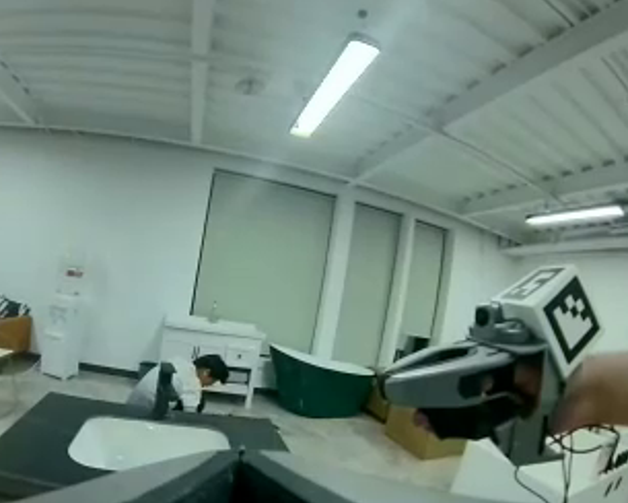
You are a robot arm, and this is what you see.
The spot at [493, 176] or the spot at [169, 326], farther from camera?
Answer: spot at [493, 176]
For the spot at [472, 151] and the spot at [7, 481], how much farther from the camera is the first in metres? Number only.
Answer: 2.36
Need depth of the spot at [266, 363] from the camera. I need it in metres. Number only.
Answer: 3.39
Which one is more in the foreground, the spot at [429, 217] or the spot at [342, 427]?
Answer: spot at [342, 427]
Measure the spot at [429, 217] to the spot at [7, 481], straight line. I need it in metres. Number only.
Answer: 4.80
The spot at [169, 326] to the spot at [472, 151], how far in metres? Number only.
Answer: 3.18
